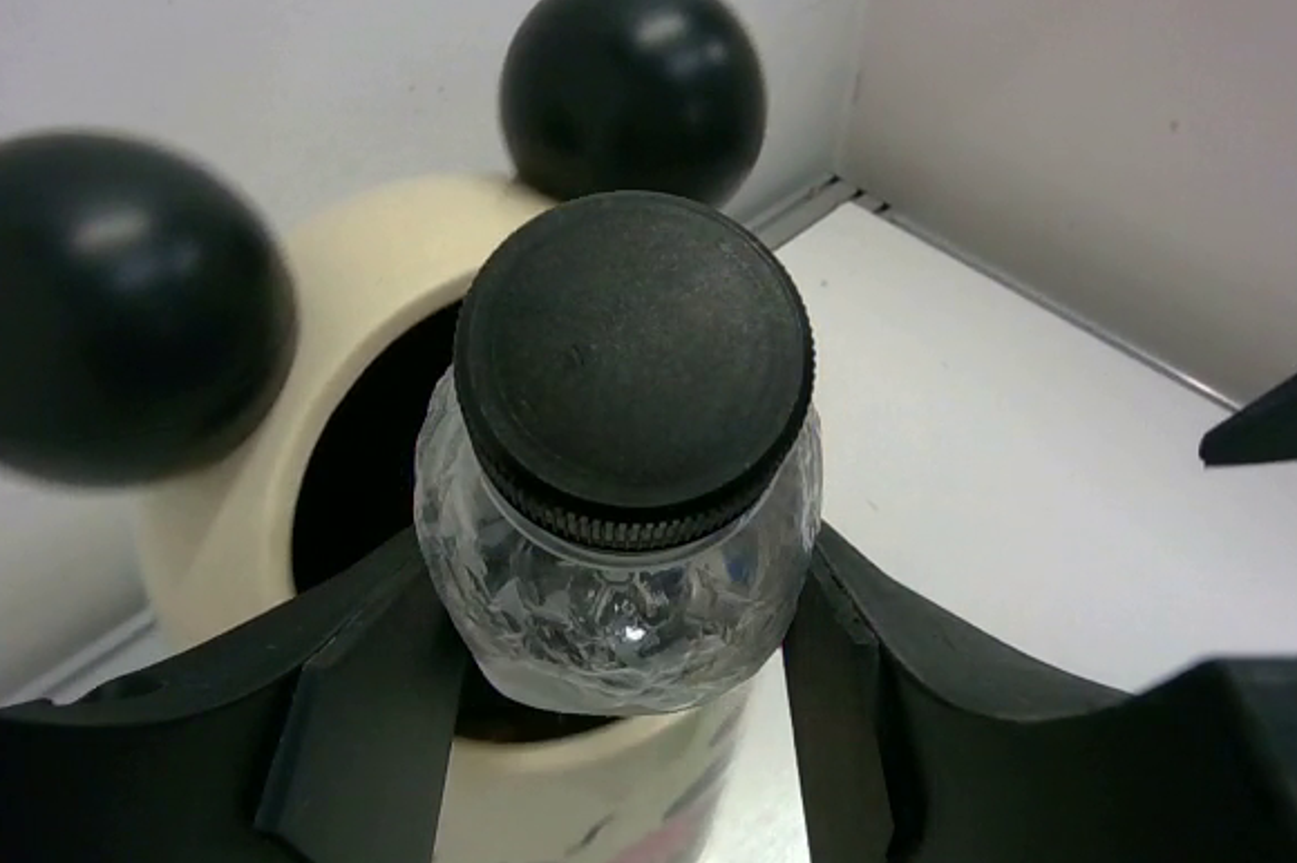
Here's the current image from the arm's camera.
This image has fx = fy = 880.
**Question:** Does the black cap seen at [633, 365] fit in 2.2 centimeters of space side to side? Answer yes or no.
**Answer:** no

